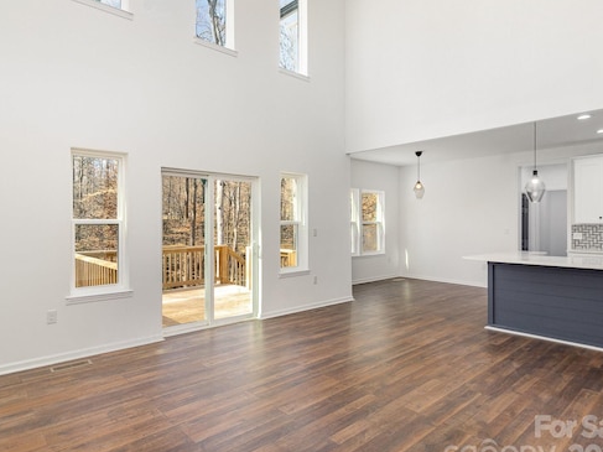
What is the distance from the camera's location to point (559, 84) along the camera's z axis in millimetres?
4627

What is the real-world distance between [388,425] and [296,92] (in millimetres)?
4615

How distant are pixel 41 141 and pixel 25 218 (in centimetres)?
73

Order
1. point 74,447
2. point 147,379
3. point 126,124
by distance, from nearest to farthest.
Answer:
point 74,447 → point 147,379 → point 126,124

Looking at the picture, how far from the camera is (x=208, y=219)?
4.84 meters

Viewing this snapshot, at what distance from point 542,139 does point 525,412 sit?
4602 mm

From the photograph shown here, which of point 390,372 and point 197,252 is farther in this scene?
point 197,252

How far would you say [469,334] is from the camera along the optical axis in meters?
4.77

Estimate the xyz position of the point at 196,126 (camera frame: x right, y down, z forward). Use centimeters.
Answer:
(-128, -119, 456)

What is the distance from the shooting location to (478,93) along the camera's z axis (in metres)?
5.23

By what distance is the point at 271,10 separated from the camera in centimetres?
541

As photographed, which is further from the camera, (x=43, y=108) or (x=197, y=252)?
(x=197, y=252)

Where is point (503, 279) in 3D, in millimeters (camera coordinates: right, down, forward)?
(2462, 656, 5059)

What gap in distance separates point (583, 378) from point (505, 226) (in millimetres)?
4655

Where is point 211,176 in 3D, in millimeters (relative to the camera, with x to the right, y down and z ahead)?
(-1148, -621, 4788)

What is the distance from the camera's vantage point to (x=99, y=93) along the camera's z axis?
3775 mm

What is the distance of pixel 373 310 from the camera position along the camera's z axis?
5.99 metres

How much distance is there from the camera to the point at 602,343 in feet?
14.4

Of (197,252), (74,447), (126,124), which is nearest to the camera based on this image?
(74,447)

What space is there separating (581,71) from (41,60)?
5524 mm

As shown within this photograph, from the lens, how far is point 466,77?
5.32m

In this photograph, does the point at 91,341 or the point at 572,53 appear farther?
the point at 572,53

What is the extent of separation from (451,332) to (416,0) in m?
4.65
